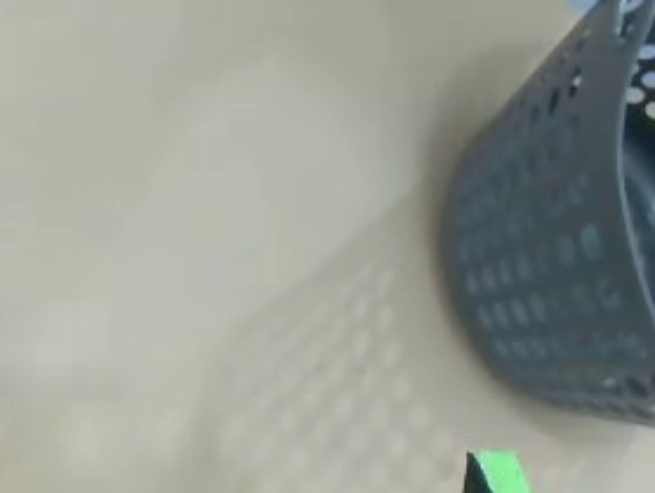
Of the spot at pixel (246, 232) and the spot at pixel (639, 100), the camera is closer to the spot at pixel (246, 232).
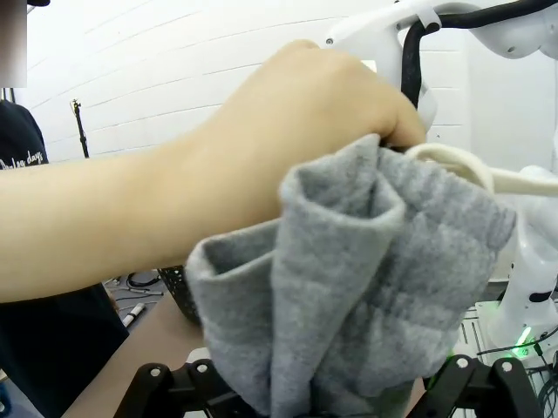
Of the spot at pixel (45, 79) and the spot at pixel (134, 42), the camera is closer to the spot at pixel (134, 42).
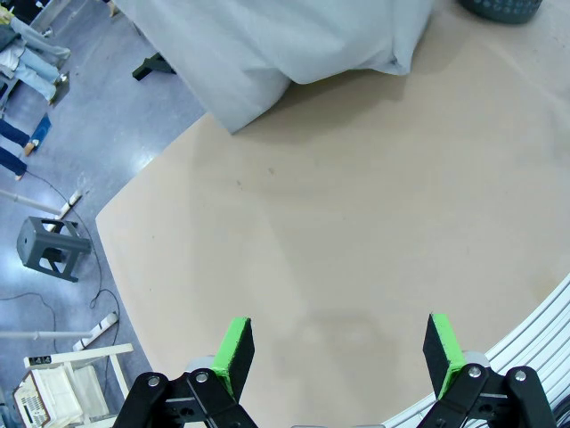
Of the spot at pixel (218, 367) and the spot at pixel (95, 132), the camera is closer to the spot at pixel (218, 367).
